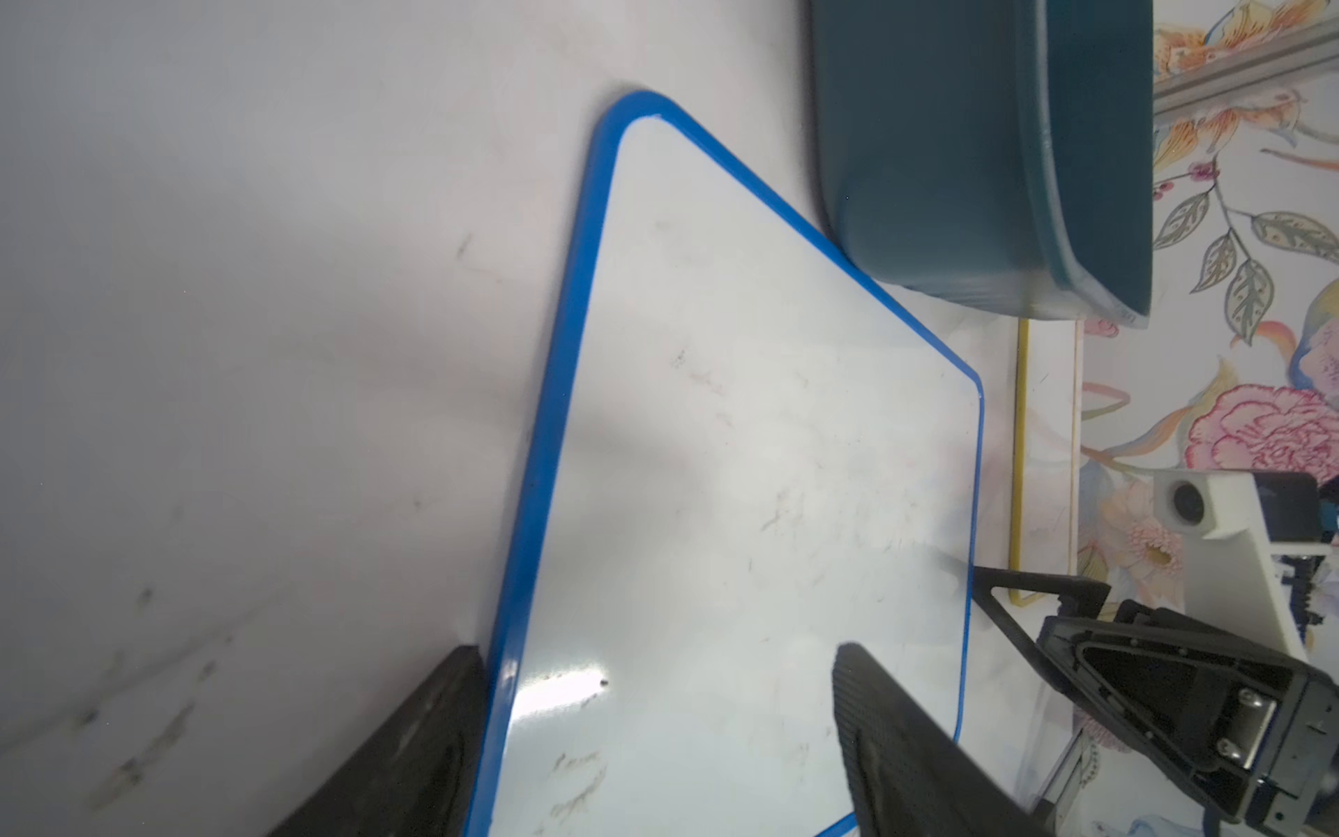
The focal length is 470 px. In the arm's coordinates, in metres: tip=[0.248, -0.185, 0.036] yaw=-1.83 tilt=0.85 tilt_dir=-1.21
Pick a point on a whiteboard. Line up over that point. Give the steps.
Whiteboard: at (746, 515)
Where the gripper would land: (591, 627)
Gap right in the image ≈ 0.057 m
Gap up in the image ≈ 0.017 m
Image right, in the arm's axes = (cos(yaw), sin(yaw)) = (cos(-1.83), sin(-1.83)) = (-0.256, -0.967)
Image up, in the arm's axes = (-sin(yaw), cos(yaw)) = (0.967, -0.256)
Move = gap right · image right + gap up · image up = 0.057 · (-0.256, -0.967) + 0.017 · (0.967, -0.256) = (0.002, -0.059) m
New position = tip + move = (0.248, -0.185) + (0.002, -0.059) = (0.250, -0.244) m
Length of the move = √(0.002² + (-0.059)²) = 0.059 m
Lined up before the move (within 0.02 m)? 0.059 ≥ 0.02, so no
